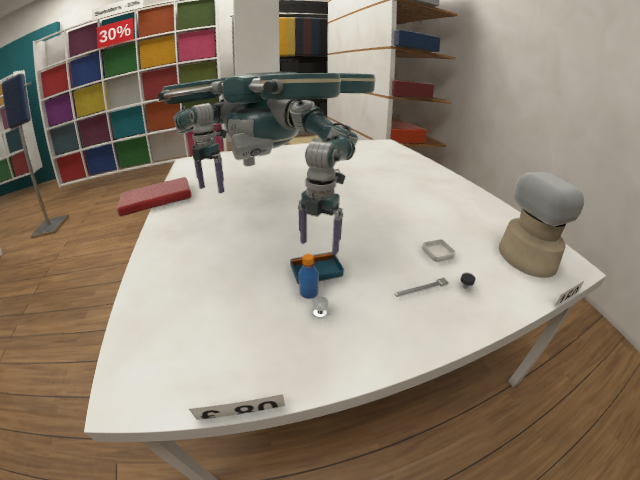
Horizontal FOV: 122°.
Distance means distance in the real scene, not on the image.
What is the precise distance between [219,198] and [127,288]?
662mm

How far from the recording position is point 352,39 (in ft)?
9.977

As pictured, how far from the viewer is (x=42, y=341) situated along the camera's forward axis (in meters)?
1.376

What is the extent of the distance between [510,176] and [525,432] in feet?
7.378

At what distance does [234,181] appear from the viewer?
1.533m

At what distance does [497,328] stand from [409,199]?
2.594 ft

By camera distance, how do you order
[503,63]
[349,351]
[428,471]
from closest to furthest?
[349,351]
[428,471]
[503,63]

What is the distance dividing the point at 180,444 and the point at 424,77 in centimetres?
428.3

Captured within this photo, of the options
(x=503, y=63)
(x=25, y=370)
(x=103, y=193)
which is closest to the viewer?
(x=25, y=370)

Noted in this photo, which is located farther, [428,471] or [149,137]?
[149,137]

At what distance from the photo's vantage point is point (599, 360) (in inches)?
49.50

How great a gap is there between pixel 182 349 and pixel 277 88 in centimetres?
68.8

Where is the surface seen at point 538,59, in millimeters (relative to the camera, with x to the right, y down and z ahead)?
(1846, -1525, 1749)

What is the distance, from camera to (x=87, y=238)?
2521 mm

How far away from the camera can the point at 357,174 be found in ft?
5.294

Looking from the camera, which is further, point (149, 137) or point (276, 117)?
point (149, 137)

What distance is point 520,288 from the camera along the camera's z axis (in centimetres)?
80.0

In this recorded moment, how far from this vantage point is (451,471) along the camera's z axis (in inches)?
36.81

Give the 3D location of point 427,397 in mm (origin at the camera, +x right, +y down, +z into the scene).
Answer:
(528, 774, 1278)

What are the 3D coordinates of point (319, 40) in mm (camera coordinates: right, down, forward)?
(-8, -3267, 4195)

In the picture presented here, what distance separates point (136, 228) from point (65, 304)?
3.810 feet

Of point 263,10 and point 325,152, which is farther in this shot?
point 263,10

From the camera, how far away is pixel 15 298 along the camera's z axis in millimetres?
1664
